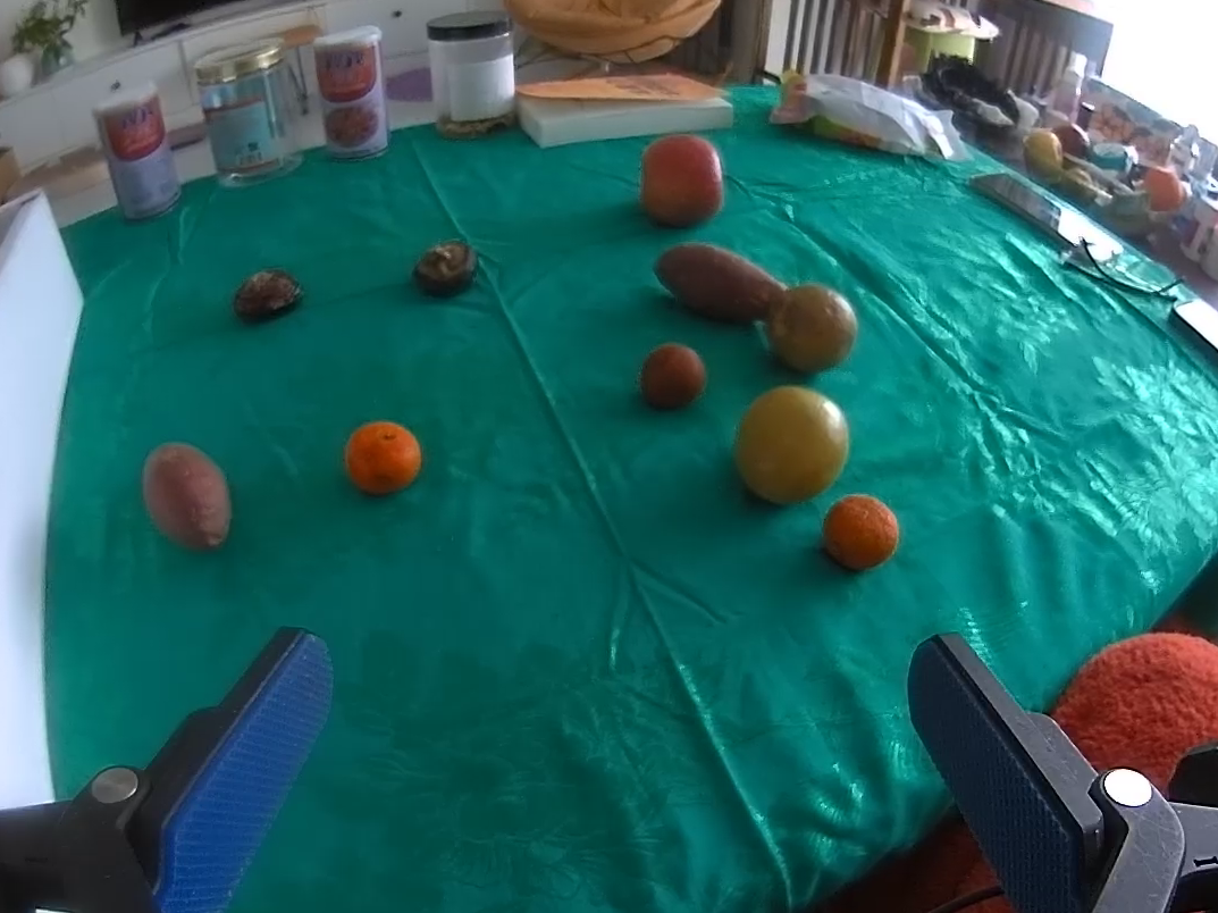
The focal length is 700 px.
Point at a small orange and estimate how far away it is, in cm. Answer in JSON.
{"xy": [381, 450], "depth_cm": 29.2}
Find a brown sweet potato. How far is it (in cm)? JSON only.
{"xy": [722, 286], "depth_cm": 39.1}
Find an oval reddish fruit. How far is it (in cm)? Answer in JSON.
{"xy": [683, 178], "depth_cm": 45.5}
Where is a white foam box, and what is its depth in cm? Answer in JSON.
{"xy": [552, 122], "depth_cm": 59.9}
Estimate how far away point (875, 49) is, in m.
1.87
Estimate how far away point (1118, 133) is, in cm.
103.3
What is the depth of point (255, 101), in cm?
51.5
